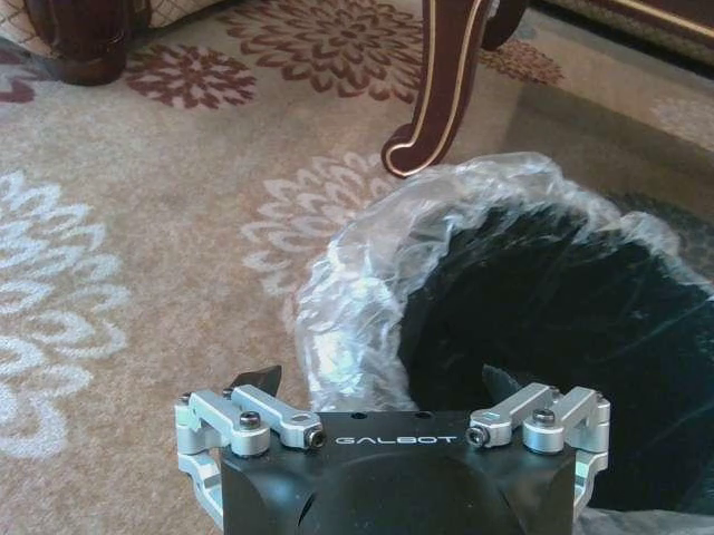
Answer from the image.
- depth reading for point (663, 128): 1.099 m
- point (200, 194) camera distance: 0.586 m
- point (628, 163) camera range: 0.928 m
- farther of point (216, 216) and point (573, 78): Point (573, 78)
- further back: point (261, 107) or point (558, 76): Point (558, 76)
